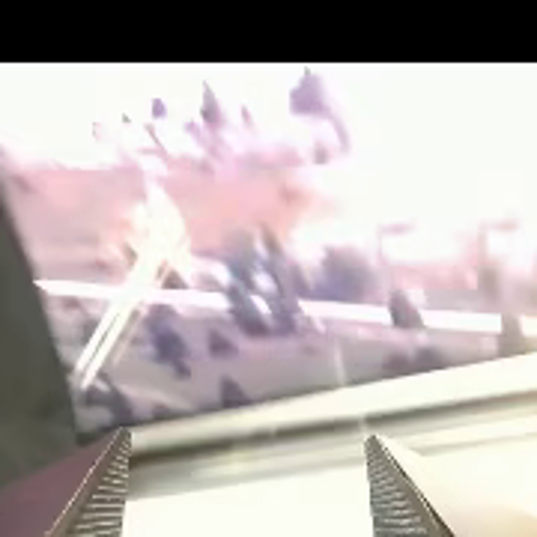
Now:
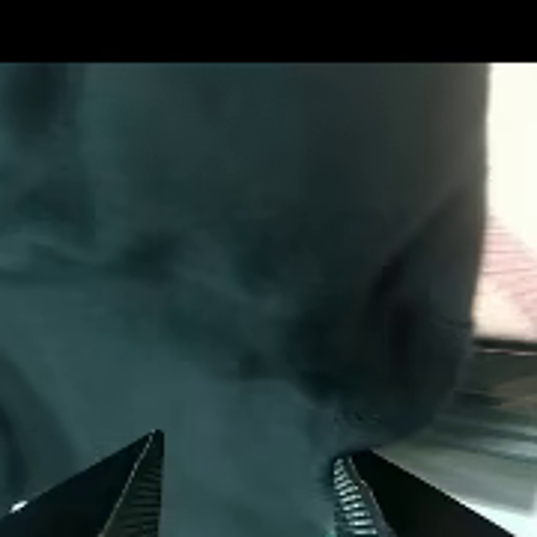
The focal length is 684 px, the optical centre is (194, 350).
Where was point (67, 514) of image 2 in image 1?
on the gripper
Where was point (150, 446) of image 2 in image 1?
on the gripper
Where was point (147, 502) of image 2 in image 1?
on the gripper
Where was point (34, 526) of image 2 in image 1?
on the gripper
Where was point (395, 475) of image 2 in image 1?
on the gripper
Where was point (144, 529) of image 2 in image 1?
on the gripper
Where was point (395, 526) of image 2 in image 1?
on the gripper
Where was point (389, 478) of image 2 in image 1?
on the gripper
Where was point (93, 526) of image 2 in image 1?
on the gripper
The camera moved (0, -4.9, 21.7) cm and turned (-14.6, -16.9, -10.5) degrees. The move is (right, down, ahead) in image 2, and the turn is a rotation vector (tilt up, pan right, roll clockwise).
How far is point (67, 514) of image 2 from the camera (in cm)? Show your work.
Same point in image 1: it moves with the camera, so can't triangulate
Depth: about 11.6 cm
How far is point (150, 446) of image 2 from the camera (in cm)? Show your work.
Same point in image 1: it moves with the camera, so can't triangulate
Depth: about 15.3 cm
